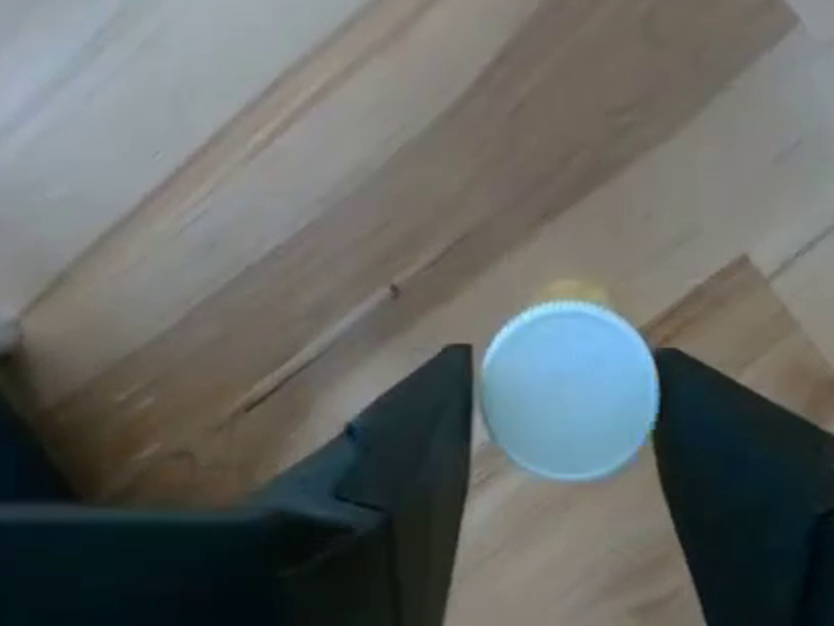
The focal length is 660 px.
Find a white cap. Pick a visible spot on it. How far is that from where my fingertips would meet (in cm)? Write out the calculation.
Where the fingertips would meet: at (573, 379), depth ≈ 11.0 cm
White cap: at (569, 387), depth ≈ 9.4 cm
Forward = object depth − fingertip depth = 9.4 − 11.0 = -1.6 cm
Right of the fingertips ≈ -0.2 cm
Down from the fingertips ≈ -0.1 cm
Total distance = √(forward² + right² + down²) = √((-1.6)² + (-0.2)² + (-0.1)²) = 1.6 cm
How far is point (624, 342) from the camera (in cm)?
9.4
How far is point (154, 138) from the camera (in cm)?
16.9
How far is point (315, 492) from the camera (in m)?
0.06
